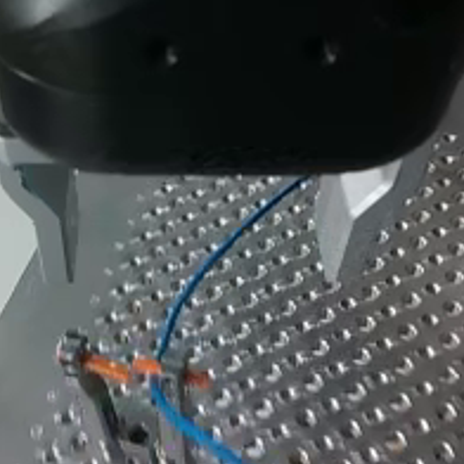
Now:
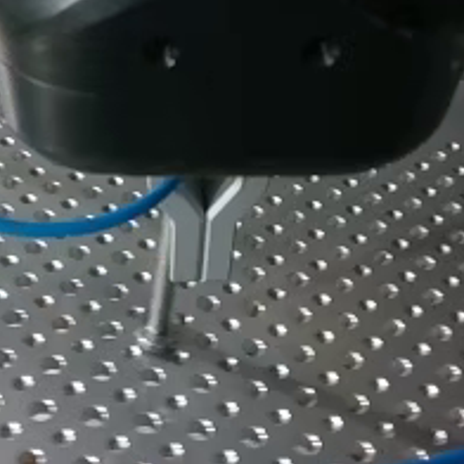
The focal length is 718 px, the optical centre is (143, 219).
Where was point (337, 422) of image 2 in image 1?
out of view
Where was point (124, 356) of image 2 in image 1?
out of view
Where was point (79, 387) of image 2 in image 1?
out of view
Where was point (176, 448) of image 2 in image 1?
out of view
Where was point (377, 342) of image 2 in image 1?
out of view
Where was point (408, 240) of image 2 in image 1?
out of view
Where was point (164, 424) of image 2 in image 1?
out of view
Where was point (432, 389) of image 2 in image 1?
out of view
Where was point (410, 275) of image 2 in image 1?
out of view
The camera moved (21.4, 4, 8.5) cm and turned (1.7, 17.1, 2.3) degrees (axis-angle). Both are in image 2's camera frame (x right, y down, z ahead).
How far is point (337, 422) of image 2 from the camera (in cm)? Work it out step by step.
Match in image 1: out of view, so can't triangulate
Estimated depth ≈ 27.7 cm
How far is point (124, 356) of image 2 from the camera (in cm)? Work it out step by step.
Match in image 1: out of view, so can't triangulate
Estimated depth ≈ 28.9 cm
